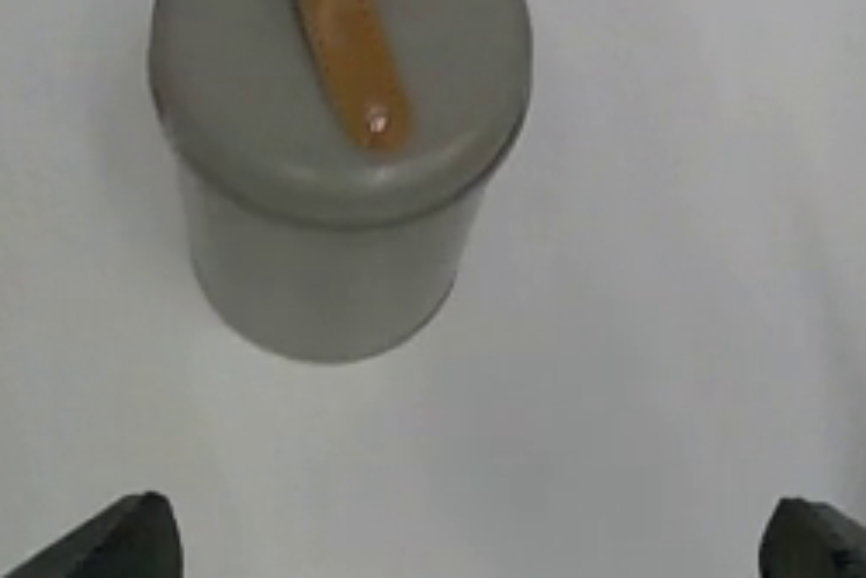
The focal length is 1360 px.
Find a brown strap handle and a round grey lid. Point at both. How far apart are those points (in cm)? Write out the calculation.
Brown strap handle: at (337, 8), depth ~ 36.2 cm
Round grey lid: at (254, 126), depth ~ 36.0 cm
Gap across the image ~ 3.9 cm
Depth gap = 36.2 - 36.0 = 0.2 cm
Total distance = sqrt(gap across the image**2 + depth gap**2) = sqrt(3.9**2 + 0.2**2) = 3.9 cm
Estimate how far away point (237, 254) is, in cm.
40.7
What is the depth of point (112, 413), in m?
0.494
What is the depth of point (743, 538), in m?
0.519
